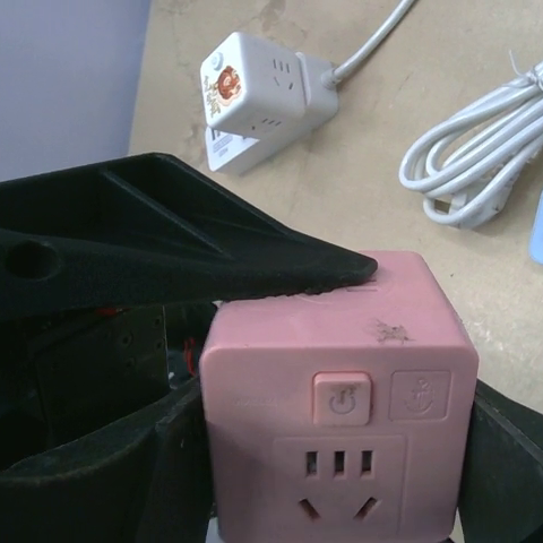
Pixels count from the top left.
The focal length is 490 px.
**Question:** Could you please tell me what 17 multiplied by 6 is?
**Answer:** 102

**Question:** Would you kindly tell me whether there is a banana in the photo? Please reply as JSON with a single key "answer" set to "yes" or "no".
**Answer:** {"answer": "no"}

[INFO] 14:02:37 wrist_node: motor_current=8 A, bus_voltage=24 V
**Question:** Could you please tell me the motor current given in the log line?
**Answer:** 8 A

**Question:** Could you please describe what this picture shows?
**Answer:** A black gripper is around a pink cube-shaped power socket, with a white socket cube and a coiled white cable lying on a beige surface behind it.

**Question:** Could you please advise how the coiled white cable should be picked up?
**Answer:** Gently, by the whole bundle

